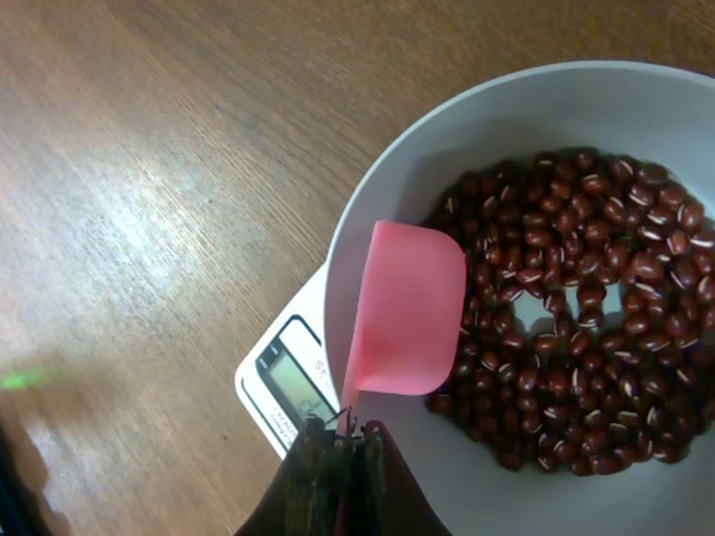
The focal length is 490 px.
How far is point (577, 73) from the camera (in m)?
0.11
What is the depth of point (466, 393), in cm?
15.3
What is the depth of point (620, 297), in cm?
13.7
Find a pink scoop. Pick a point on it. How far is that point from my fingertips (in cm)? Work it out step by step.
Where the fingertips would meet: pixel (352, 444), depth ≈ 9.5 cm
Pink scoop: pixel (405, 322), depth ≈ 12.0 cm
Ahead = object depth - fingertip depth = 12.0 - 9.5 = 2.5 cm
Right of the fingertips ≈ 1.3 cm
Down from the fingertips ≈ -2.1 cm
Total distance = √(ahead² + right² + down²) = √(2.5² + 1.3² + (-2.1)²) = 3.5 cm
